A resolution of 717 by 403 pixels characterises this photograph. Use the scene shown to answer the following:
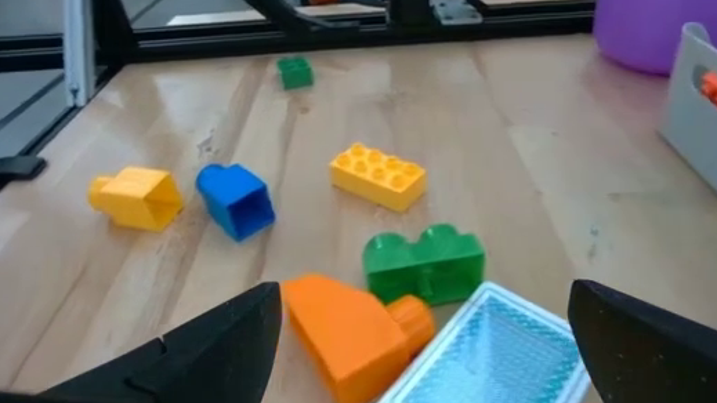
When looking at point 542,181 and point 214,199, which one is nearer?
point 214,199

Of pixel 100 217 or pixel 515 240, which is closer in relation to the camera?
pixel 515 240

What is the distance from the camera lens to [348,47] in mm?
554

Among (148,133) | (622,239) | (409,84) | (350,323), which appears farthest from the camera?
(409,84)

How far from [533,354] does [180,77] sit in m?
0.480

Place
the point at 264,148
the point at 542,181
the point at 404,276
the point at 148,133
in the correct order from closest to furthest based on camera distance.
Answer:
the point at 404,276
the point at 542,181
the point at 264,148
the point at 148,133

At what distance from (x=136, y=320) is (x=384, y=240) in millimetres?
148

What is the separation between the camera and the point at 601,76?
446 mm

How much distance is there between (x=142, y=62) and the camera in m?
0.571

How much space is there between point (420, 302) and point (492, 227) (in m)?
0.101

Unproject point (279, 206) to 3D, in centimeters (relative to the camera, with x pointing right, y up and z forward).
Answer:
(-5.6, -0.4, 32.7)

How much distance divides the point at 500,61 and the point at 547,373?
0.390 m

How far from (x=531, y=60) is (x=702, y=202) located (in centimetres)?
25.9

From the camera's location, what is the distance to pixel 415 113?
1.366 feet

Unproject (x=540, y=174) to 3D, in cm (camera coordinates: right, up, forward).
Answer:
(13.7, 2.0, 33.0)

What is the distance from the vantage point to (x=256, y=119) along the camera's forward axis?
1.421 feet

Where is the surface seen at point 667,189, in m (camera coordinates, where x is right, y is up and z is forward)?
(0.219, 0.008, 0.304)

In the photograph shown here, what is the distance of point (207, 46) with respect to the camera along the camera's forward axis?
559mm

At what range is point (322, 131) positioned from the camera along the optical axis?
40.5cm

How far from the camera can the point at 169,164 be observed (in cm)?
38.2

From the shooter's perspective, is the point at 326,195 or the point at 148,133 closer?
the point at 326,195

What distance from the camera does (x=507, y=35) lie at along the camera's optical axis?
0.541 m

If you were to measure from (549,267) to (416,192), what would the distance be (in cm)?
10.1
